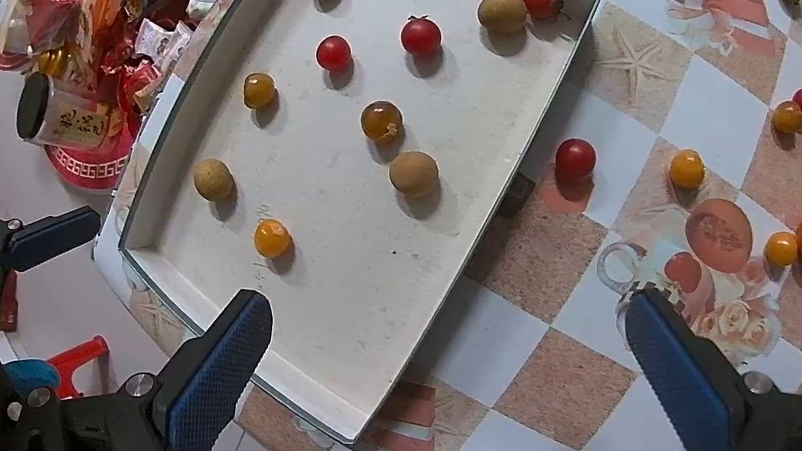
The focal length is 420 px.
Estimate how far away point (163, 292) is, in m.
0.23
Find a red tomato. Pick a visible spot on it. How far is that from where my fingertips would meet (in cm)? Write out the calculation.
Where the fingertips would meet: pixel (450, 289), depth ≈ 12.9 cm
Red tomato: pixel (577, 155), depth ≈ 21.5 cm
Ahead = object depth − fingertip depth = 21.5 − 12.9 = 8.6 cm
Right of the fingertips ≈ 6.8 cm
Down from the fingertips ≈ -4.6 cm
Straight-line distance = √(ahead² + right² + down²) = √(8.6² + 6.8² + (-4.6)²) = 11.9 cm
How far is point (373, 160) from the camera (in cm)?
24.3
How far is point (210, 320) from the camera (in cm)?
23.3
